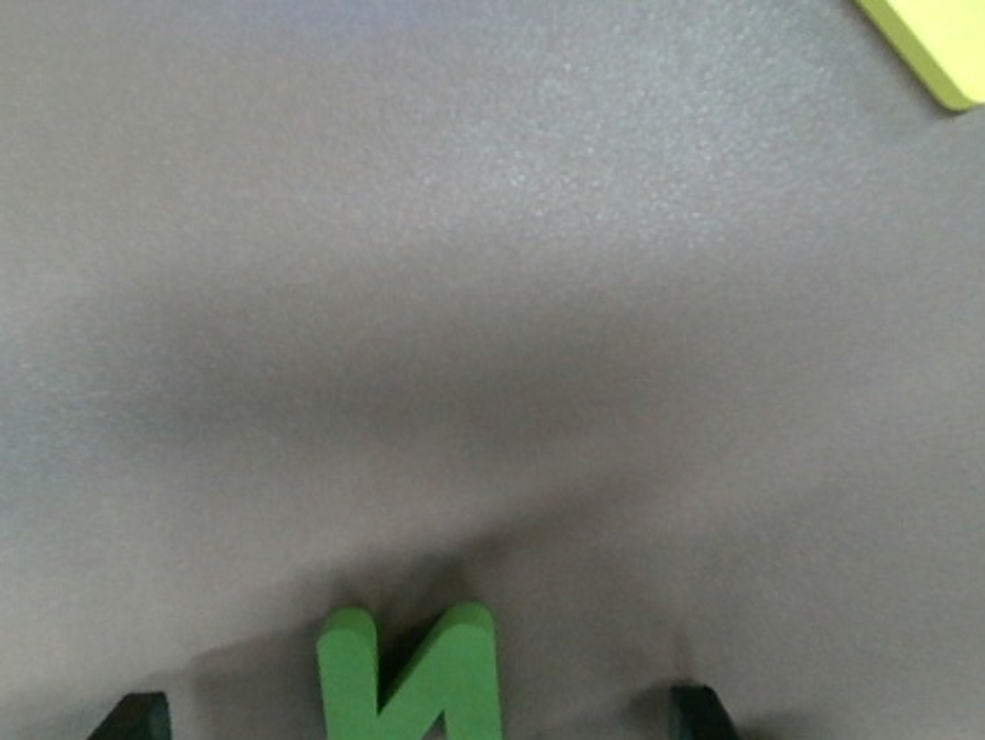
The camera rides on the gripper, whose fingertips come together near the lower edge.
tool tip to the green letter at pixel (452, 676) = 0.03 meters
